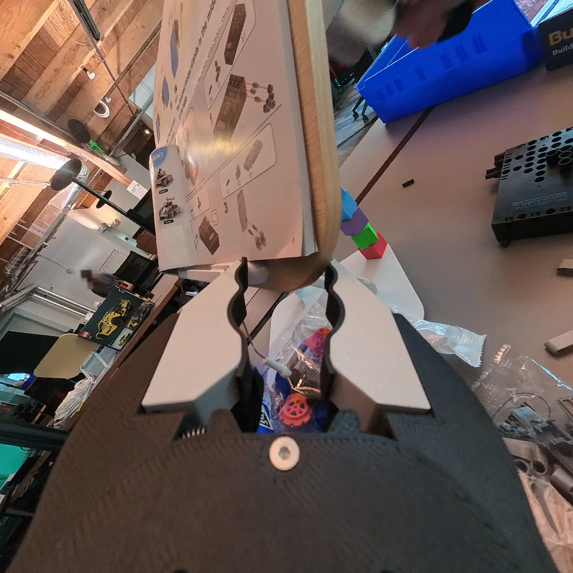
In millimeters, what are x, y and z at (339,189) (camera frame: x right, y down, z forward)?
(23, -42, 105)

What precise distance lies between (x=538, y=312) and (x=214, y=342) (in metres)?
0.236

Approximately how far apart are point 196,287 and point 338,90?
12.824 feet

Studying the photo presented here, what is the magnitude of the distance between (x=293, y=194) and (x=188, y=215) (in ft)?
0.592

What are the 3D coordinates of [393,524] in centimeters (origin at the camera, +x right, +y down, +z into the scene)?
(1.8, 4.0, 4.0)

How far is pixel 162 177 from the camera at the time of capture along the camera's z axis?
0.263 metres

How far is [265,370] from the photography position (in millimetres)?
365

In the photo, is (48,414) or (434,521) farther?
(48,414)

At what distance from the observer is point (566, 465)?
125mm

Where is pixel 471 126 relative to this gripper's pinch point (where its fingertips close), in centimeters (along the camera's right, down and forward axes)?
(26.4, -21.2, 19.1)

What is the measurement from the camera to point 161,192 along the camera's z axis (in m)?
0.265

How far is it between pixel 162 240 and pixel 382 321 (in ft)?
0.853

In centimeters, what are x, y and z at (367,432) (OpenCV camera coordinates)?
(2.2, 4.1, 6.7)

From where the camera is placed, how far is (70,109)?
15.543ft

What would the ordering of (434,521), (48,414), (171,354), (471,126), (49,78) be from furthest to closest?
(49,78), (48,414), (471,126), (171,354), (434,521)

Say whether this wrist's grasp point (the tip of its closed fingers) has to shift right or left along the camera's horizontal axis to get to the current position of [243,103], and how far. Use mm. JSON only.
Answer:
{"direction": "left", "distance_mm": 23}

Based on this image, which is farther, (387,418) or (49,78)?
(49,78)

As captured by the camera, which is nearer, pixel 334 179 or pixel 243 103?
pixel 334 179

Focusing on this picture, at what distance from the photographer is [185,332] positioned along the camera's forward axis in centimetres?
8.3

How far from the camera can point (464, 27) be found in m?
0.204

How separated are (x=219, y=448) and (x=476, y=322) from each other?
23.6 cm

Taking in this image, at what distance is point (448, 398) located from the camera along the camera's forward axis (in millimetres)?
63

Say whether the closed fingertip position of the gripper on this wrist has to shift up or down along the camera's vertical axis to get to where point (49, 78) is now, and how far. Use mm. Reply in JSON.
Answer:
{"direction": "up", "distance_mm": 3268}

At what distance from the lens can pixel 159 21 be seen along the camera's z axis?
4971 millimetres

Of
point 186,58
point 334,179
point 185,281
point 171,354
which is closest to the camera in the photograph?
point 171,354

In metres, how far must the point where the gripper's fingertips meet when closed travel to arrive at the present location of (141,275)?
4.041

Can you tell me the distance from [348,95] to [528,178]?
4440 millimetres
